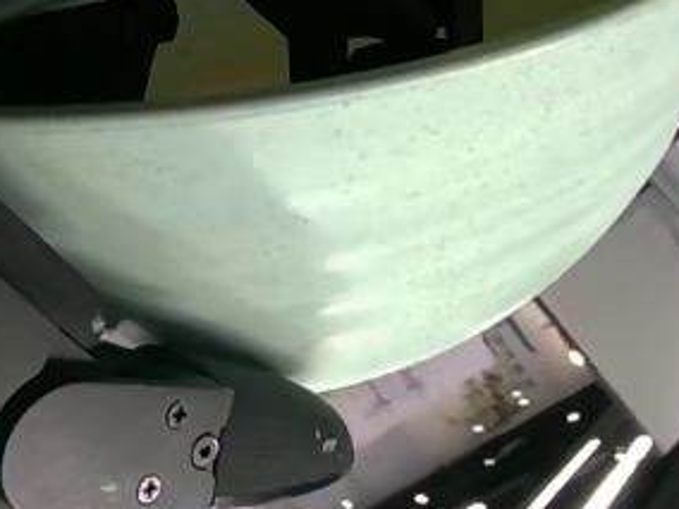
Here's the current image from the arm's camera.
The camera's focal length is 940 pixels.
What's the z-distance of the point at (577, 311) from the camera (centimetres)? It's roughly 124.1 centimetres from the lens.
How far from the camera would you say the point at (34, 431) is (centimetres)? 10.1 centimetres from the camera.
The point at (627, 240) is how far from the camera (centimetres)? Its depth is about 136.0 centimetres.
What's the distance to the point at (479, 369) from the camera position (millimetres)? That's 5997 millimetres.
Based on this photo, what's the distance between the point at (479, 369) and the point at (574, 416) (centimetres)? My estimate is 65.1 centimetres.
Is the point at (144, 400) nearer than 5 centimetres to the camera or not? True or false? false
